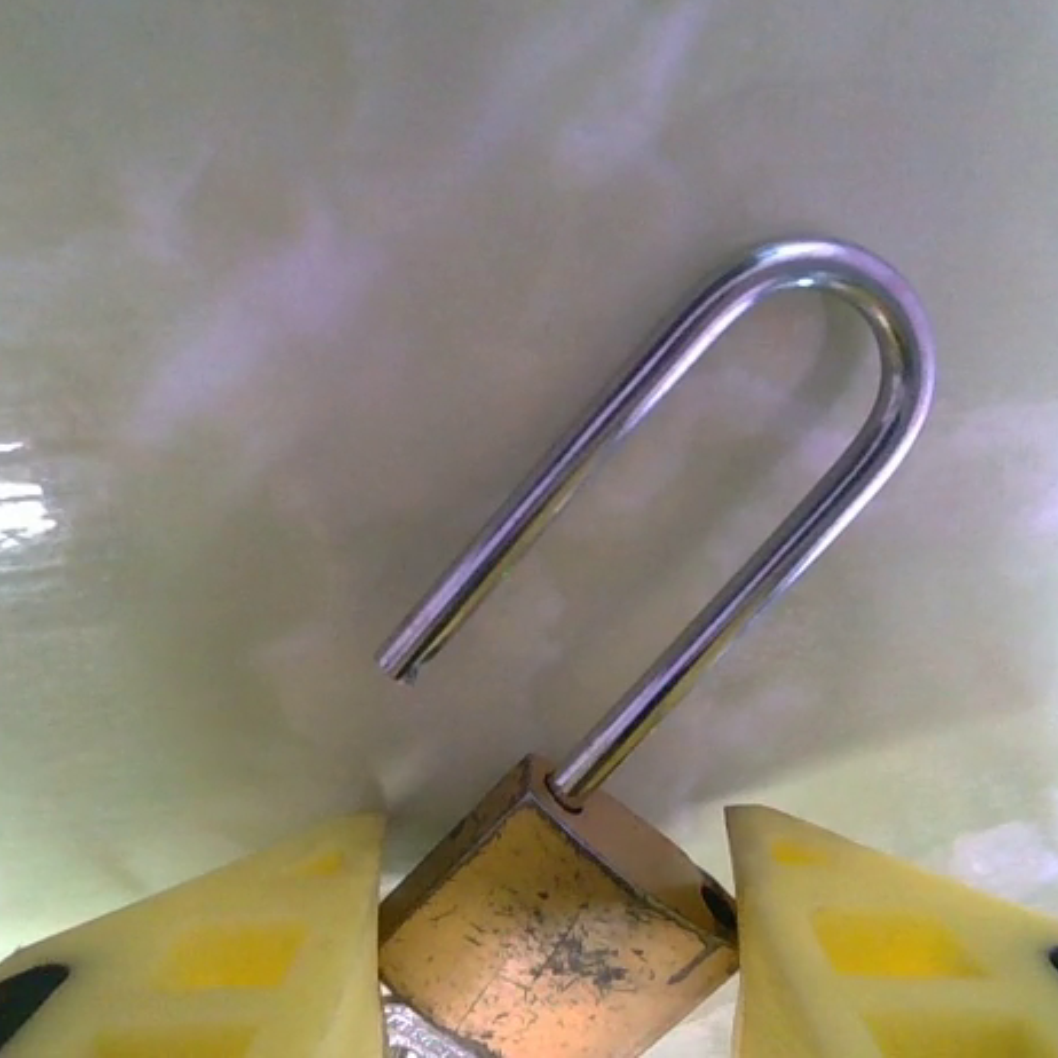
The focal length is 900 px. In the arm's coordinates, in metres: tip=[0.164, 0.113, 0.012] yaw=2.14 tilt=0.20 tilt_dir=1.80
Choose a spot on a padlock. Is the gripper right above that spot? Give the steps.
Padlock: at (546, 933)
Spot straight below the gripper: (556, 859)
Offset right in the image ≈ -0.003 m
Offset up in the image ≈ -0.001 m
Image right, in the arm's axes = (cos(yaw), sin(yaw)) = (cos(2.14), sin(2.14)) = (-0.539, 0.842)
Image up, in the arm's axes = (-sin(yaw), cos(yaw)) = (-0.842, -0.539)
Move = offset right × image right + offset up × image up = -0.003 × (-0.539, 0.842) + (-0.001) × (-0.842, -0.539) = (0.002, -0.002) m
Target = tip + move = (0.164, 0.113) + (0.002, -0.002) = (0.166, 0.111) m
Distance to move = √(0.002² + (-0.002)²) = 0.003 m
Lined up (within 0.02 m)? 0.003 < 0.02, so yes
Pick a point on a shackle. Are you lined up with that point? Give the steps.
Shackle: at (855, 472)
Spot straight below the gripper: (556, 859)
Offset right in the image ≈ 0.030 m
Offset up in the image ≈ 0.039 m
Image right, in the arm's axes = (cos(yaw), sin(yaw)) = (cos(2.14), sin(2.14)) = (-0.539, 0.842)
Image up, in the arm's axes = (-sin(yaw), cos(yaw)) = (-0.842, -0.539)
Move = offset right × image right + offset up × image up = 0.030 × (-0.539, 0.842) + 0.039 × (-0.842, -0.539) = (-0.049, 0.004) m
Target = tip + move = (0.164, 0.113) + (-0.049, 0.004) = (0.115, 0.117) m
Distance to move = √((-0.049)² + 0.004²) = 0.049 m
Lined up (within 0.02 m)? 0.049 ≥ 0.02, so no
